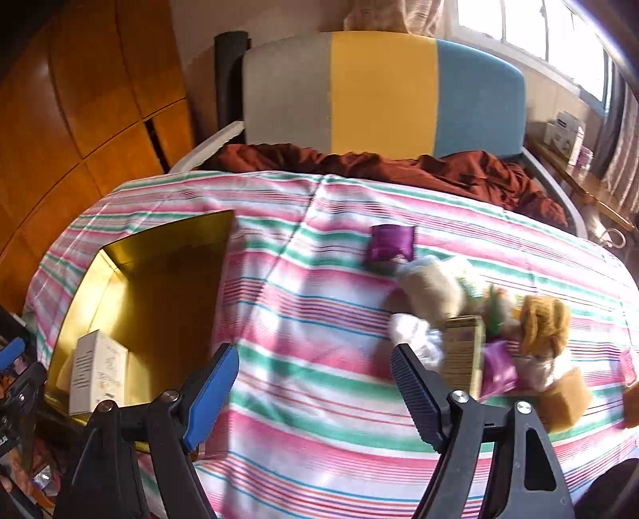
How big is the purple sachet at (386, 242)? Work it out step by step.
Physical size ~ 5.2 cm
Edges: (369, 242), (414, 243)
Apparent size = sqrt((414 - 369)**2 + (243 - 242)**2) = 45 px
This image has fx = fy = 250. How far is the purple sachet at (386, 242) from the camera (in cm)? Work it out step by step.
Depth = focal length * physical size / apparent size = 250 * 5.2 / 45 = 28.9 cm
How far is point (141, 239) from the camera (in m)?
0.307
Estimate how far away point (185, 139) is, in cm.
106.8
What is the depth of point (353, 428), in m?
0.174
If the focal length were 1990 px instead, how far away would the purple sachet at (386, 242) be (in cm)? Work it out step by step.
Depth = focal length * physical size / apparent size = 1990 * 5.2 / 45 = 230.0 cm
